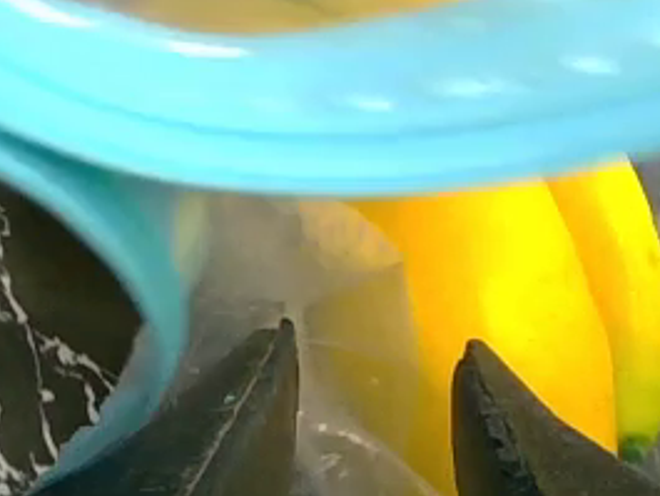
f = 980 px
Give the depth of pixel (193, 462) relative to the camera. In mm, please. Roughly is fine. Say it as you would aloud. Answer: Ninety-five millimetres.
Pixel (36, 397) and pixel (277, 405): distance? In mm, please. Roughly is fine. Say it as you would aloud. Answer: One hundred five millimetres.
What is the depth value of pixel (61, 312)? In mm, please. Roughly is fine. Say it as you would aloud. Answer: Two hundred twenty-seven millimetres.
Which one is more in the foreground, pixel (252, 482) or pixel (277, 405)? Answer: Pixel (252, 482).
Taking 190 millimetres as the threshold, is pixel (534, 474) beyond it from the camera? Answer: No.
Which one is closer to the lens, pixel (168, 492) or pixel (36, 397), in this image? Answer: Pixel (168, 492).
How much is the distance from pixel (61, 312) to pixel (168, 492)? In mm, please. Roughly is fine. Say it as you would aloud. Answer: One hundred forty-nine millimetres.
